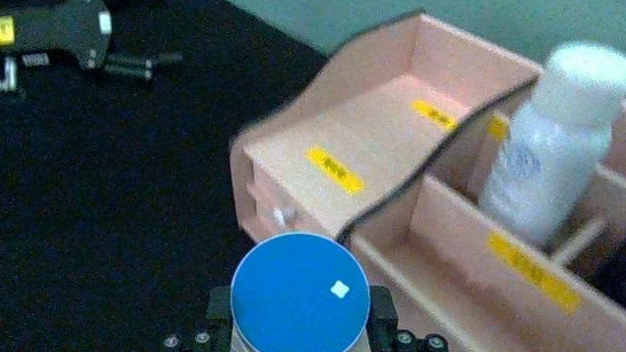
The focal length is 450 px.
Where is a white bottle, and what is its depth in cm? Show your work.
Position in the image: (553, 149)
Endpoints: (506, 226), (610, 48)
Size in the image = √((610 - 506)² + (226 - 48)²) = 206 px
True size ≈ 10.1 cm
Depth = focal length · true size / size in the image = 450 · 10.1 / 206 = 22.1 cm
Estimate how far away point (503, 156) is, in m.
0.237
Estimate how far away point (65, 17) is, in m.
0.356
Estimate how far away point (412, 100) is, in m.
0.365
